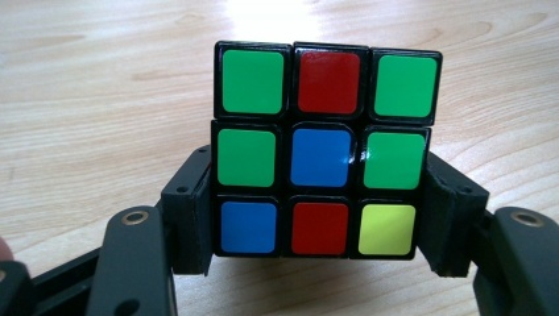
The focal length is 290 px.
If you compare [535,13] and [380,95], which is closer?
[380,95]

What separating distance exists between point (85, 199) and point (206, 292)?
7.3 cm

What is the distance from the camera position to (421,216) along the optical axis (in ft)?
0.263

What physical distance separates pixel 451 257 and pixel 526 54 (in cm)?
19.9

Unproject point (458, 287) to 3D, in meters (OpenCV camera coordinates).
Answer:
(0.071, 0.052, 0.113)

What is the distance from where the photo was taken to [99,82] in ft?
0.574

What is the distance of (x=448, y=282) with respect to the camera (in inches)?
4.47

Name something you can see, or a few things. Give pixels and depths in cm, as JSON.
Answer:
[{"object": "scrambled colour cube", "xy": [322, 158], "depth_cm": 7.7}]

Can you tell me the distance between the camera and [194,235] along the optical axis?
0.232 ft

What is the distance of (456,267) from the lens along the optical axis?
0.241 ft

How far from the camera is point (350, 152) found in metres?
0.076

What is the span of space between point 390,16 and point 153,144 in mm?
194

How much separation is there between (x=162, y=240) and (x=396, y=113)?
0.210ft

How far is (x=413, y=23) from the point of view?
0.213 meters

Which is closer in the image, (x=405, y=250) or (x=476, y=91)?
(x=405, y=250)

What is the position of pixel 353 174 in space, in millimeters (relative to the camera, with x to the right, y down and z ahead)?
(20, 4, 78)

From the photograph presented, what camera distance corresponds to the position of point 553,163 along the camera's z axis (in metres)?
0.145

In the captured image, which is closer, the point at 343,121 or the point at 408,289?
the point at 343,121
